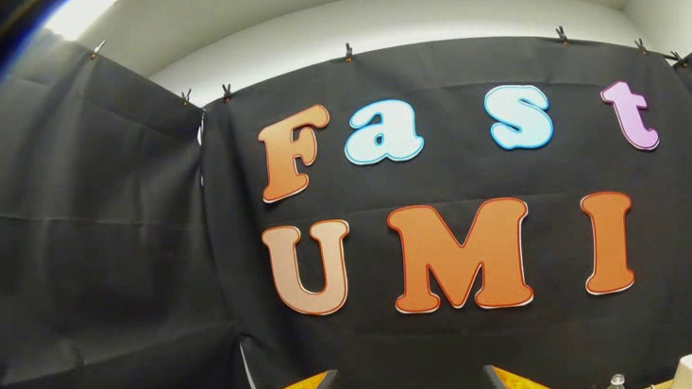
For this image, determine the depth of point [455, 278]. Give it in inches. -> 27.1
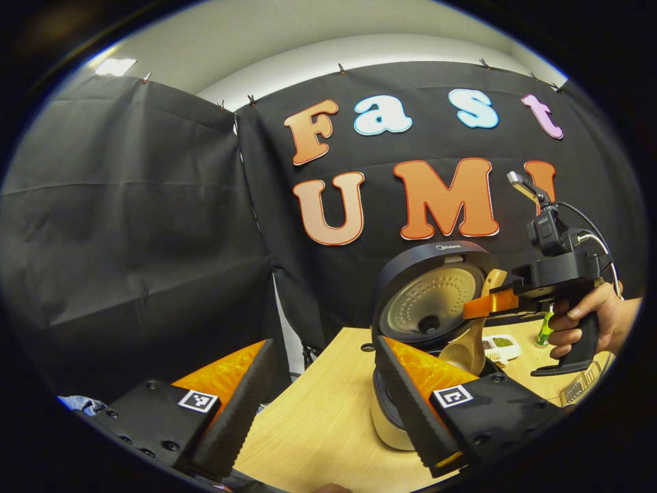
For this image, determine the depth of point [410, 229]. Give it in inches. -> 29.1
